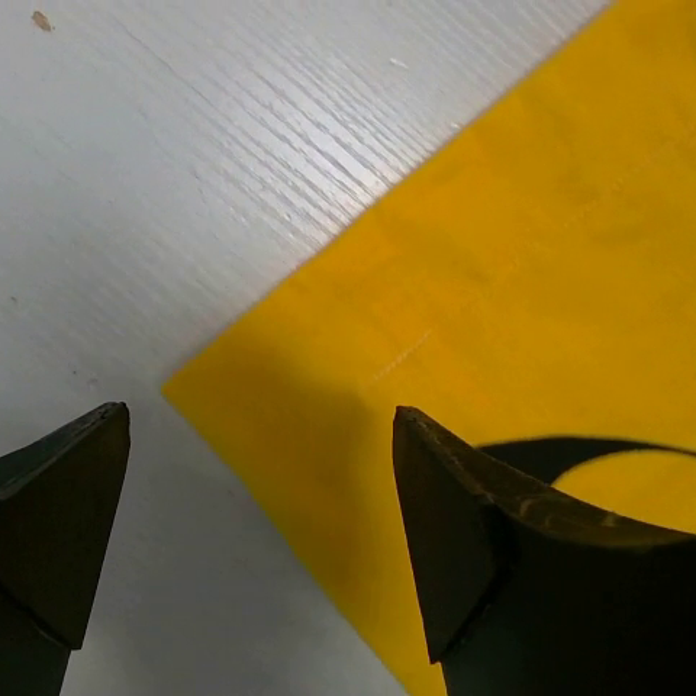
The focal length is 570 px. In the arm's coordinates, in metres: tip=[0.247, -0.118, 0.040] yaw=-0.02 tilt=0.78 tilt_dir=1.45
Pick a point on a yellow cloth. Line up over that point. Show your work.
Yellow cloth: pixel (551, 282)
Spot straight below the gripper: (252, 397)
Offset right in the picture ≈ 0.092 m
Offset up in the picture ≈ 0.036 m
Picture right, in the arm's axes = (cos(yaw), sin(yaw)) = (cos(-0.02), sin(-0.02)) = (1.000, -0.020)
Picture up, in the arm's axes = (-sin(yaw), cos(yaw)) = (0.020, 1.000)
Move = offset right × picture right + offset up × picture up = 0.092 × (1.000, -0.020) + 0.036 × (0.020, 1.000) = (0.093, 0.034) m
New position = tip + move = (0.247, -0.118) + (0.093, 0.034) = (0.340, -0.084) m
Distance to move = √(0.093² + 0.034²) = 0.099 m
Lined up to begin with (within 0.02 m)? 0.099 ≥ 0.02, so no
